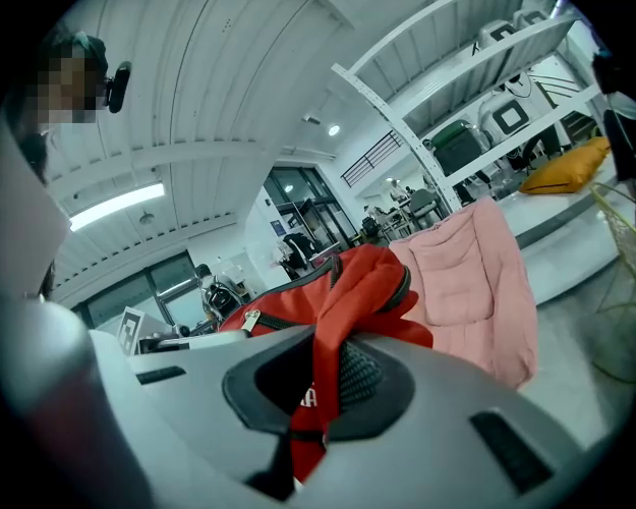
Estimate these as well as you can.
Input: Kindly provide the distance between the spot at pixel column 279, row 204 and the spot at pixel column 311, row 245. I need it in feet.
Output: 6.0 feet
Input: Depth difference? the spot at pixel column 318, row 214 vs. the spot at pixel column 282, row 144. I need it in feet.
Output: 8.8 feet
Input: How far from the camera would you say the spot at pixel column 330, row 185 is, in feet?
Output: 20.0 feet
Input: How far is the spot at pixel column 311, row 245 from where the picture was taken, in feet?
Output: 12.6 feet
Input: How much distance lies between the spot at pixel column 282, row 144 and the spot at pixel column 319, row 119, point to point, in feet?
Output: 11.4 feet
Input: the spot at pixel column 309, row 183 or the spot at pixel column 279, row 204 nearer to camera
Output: The spot at pixel column 279, row 204
